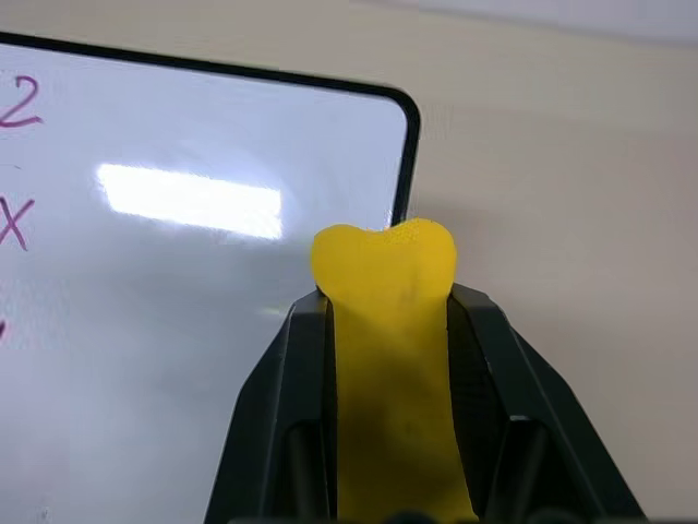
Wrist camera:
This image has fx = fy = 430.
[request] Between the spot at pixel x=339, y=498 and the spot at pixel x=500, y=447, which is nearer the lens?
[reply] The spot at pixel x=500, y=447.
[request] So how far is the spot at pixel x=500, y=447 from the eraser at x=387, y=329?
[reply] Around 3.4 cm.
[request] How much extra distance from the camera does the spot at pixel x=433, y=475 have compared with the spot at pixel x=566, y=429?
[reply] Around 2.5 cm.
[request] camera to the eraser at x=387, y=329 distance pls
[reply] Around 9.3 cm.
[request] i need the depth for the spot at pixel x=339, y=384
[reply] Around 9.2 cm.
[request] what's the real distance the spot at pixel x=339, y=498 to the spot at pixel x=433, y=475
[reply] Around 2.0 cm.
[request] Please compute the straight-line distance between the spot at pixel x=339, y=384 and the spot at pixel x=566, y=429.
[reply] Around 4.5 cm.
